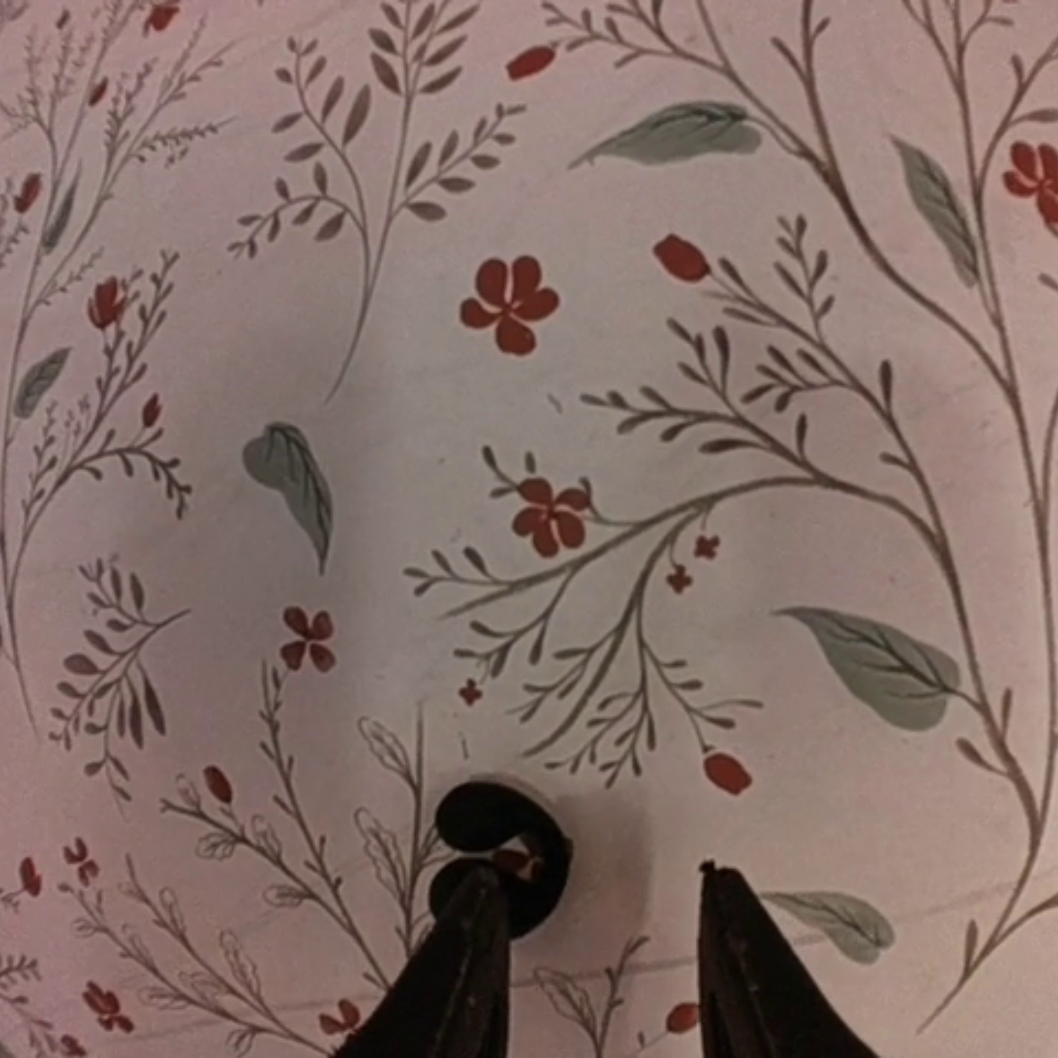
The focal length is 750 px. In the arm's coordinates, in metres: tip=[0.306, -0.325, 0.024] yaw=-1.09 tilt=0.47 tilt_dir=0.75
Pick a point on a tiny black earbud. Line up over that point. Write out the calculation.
Tiny black earbud: at (483, 816)
Spot straight below the gripper: (624, 834)
Error right in the image ≈ -0.024 m
Error up in the image ≈ 0.001 m
Image right, in the arm's axes = (cos(yaw), sin(yaw)) = (cos(-1.09), sin(-1.09)) = (0.462, -0.887)
Image up, in the arm's axes = (-sin(yaw), cos(yaw)) = (0.887, 0.462)
Move = error right × image right + error up × image up = -0.024 × (0.462, -0.887) + 0.001 × (0.887, 0.462) = (-0.010, 0.022) m
New position = tip + move = (0.306, -0.325) + (-0.010, 0.022) = (0.296, -0.303) m
Length of the move = √((-0.010)² + 0.022²) = 0.024 m
Lined up already (within 0.02 m)? 0.024 ≥ 0.02, so no
